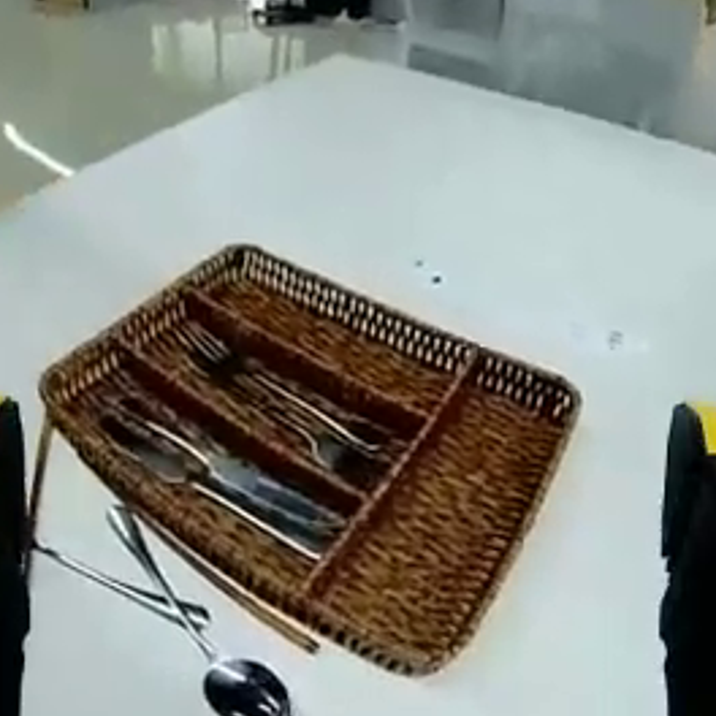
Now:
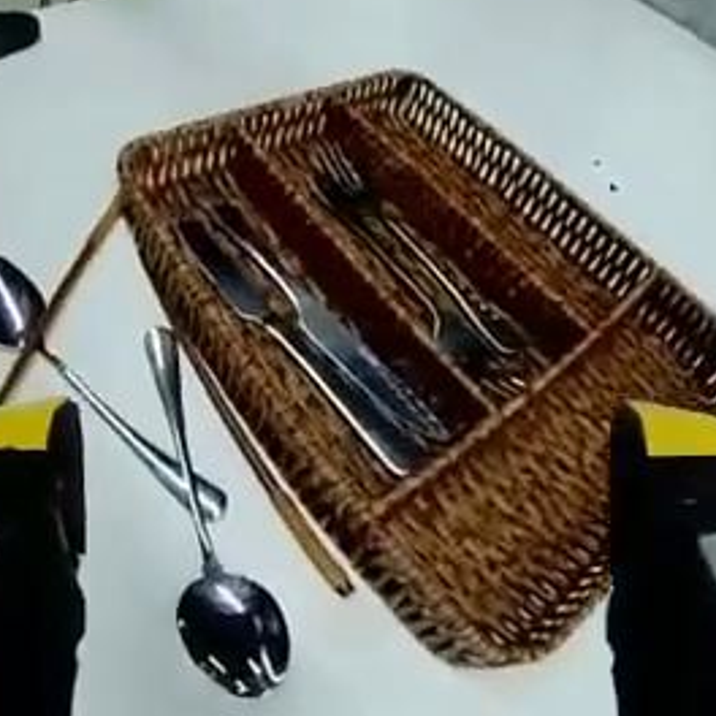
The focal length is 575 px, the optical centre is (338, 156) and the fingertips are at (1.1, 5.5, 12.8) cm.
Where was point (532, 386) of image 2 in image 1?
[393, 470]
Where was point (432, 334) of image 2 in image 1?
[312, 454]
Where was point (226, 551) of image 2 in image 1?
[221, 646]
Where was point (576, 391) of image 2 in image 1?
[438, 460]
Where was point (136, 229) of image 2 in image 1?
[70, 437]
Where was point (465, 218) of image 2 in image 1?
[309, 359]
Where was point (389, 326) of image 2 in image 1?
[276, 459]
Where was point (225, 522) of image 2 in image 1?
[213, 627]
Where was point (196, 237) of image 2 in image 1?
[115, 429]
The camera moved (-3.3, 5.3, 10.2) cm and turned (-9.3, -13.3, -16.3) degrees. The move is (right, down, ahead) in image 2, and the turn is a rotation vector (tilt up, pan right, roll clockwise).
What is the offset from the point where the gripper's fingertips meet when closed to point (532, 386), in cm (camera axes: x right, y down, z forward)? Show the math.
Same point in image 1: (393, 470)
Lens distortion: too large to triangulate
Estimated depth ~ 25.5 cm
Right of the camera ~ 9.6 cm
Down from the camera ~ 11.4 cm
From the fingertips = (right, down, depth) - fingertips = (9.6, 11.4, 25.5) - (1.1, 5.5, 12.8) = (8.5, 5.9, 12.7) cm
Would the fingertips close on that exact spot? no
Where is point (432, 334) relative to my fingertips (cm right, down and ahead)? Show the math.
Same point in image 1: (312, 454)
Lens distortion: too large to triangulate
Estimated depth ~ 32.0 cm
Right of the camera ~ 5.5 cm
Down from the camera ~ 10.4 cm
From the fingertips = (right, down, depth) - fingertips = (5.5, 10.4, 32.0) - (1.1, 5.5, 12.8) = (4.4, 4.9, 19.2) cm
Would the fingertips close on that exact spot? no
